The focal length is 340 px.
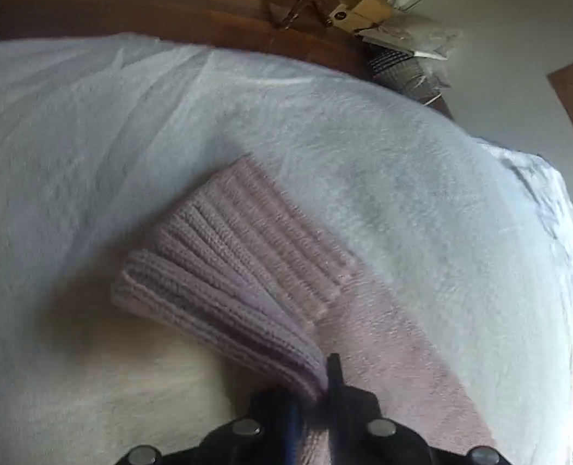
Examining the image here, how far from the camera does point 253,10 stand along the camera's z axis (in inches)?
44.12

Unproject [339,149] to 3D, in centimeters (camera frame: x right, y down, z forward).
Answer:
(3.4, -5.6, 21.8)

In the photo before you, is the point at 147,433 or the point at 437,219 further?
the point at 437,219

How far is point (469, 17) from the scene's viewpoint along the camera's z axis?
137.5 cm

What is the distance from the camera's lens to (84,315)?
11.6 cm

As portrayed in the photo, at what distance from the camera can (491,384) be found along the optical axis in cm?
20.9

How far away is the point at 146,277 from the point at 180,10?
3.955 feet

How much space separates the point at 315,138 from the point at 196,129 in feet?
0.255

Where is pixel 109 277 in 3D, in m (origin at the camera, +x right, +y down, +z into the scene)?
(-0.075, 0.016, 0.126)

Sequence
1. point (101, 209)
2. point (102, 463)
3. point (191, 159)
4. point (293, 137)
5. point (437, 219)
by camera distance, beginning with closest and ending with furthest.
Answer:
point (102, 463), point (101, 209), point (191, 159), point (293, 137), point (437, 219)

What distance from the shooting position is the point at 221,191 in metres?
0.154

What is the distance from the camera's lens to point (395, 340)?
165 mm

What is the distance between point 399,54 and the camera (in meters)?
1.345

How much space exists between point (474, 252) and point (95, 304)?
26.7cm

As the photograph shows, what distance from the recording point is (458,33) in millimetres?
1430

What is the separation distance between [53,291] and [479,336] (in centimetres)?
27.0

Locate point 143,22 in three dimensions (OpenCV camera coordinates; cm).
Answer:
(-46.4, -69.0, 85.1)

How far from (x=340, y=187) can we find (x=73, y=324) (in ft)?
0.532

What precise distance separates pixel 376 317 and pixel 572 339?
600 mm

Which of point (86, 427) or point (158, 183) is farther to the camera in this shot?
point (158, 183)

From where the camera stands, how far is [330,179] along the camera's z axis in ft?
0.661

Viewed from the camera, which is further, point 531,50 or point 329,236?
point 531,50

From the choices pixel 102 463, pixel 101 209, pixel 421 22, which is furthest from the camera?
pixel 421 22
